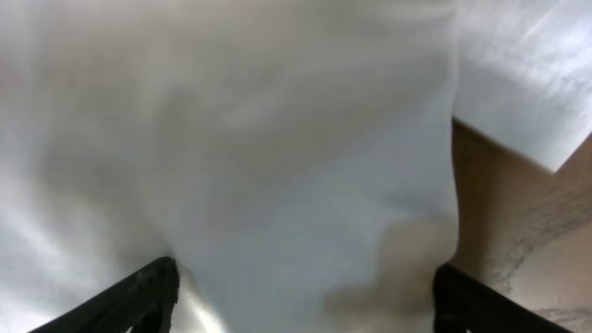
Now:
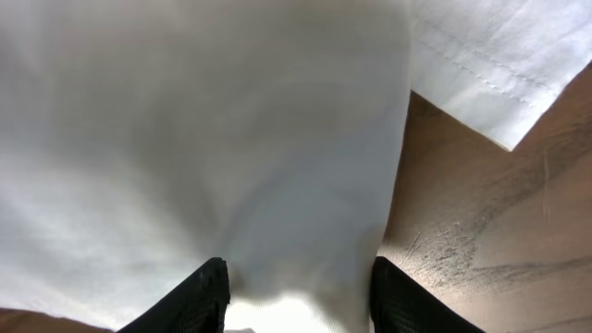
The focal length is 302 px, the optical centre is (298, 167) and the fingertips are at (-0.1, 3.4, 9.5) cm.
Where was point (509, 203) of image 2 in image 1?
[553, 234]
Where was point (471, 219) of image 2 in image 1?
[504, 252]
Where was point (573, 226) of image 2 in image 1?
out of view
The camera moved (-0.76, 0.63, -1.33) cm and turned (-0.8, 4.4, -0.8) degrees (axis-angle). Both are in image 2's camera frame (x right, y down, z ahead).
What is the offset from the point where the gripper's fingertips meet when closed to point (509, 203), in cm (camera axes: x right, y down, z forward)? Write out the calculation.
In image 1: (553, 234)
Lens distortion: small
Corrected for the turn = (553, 234) rotated by (0.8, -4.4, 0.8) degrees = (514, 229)
Parallax in y = 229 - 203 = 26 px
Pixels from centre = 229 - 167 = 62 px
Depth = (focal length * move down - pixels from centre * move ahead) / parallax = (302 * 0.63 - 62 * (-1.33)) / 26 = (190.26 - (-82.46)) / 26 = 272.72 / 26 = 10.5 cm
Right of the camera = (x - centre x) * depth / focal length = (509 - 298) * 10.5 / 302 = 7.3 cm
Down from the camera = (y - centre y) * depth / focal length = (203 - 167) * 10.5 / 302 = 1.3 cm
Offset = (right, down, depth) - fingertips = (7.3, 1.3, 10.5) - (-0.1, 3.4, 9.5) = (7.4, -2.1, 1.0) cm
Between the fingers? no
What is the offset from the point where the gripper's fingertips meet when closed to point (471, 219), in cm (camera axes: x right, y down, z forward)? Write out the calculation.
In image 1: (504, 252)
Lens distortion: small
Corrected for the turn = (504, 252) rotated by (0.8, -4.4, 0.8) degrees = (470, 246)
Parallax in y = 246 - 219 = 27 px
Pixels from centre = 246 - 167 = 79 px
Depth = (focal length * move down - pixels from centre * move ahead) / parallax = (302 * 0.63 - 79 * (-1.33)) / 27 = (190.26 - (-105.07)) / 27 = 295.33 / 27 = 10.9 cm
Right of the camera = (x - centre x) * depth / focal length = (471 - 298) * 10.9 / 302 = 6.2 cm
Down from the camera = (y - centre y) * depth / focal length = (219 - 167) * 10.9 / 302 = 1.9 cm
Offset = (right, down, depth) - fingertips = (6.2, 1.9, 10.9) - (-0.1, 3.4, 9.5) = (6.3, -1.5, 1.4) cm
Between the fingers? no
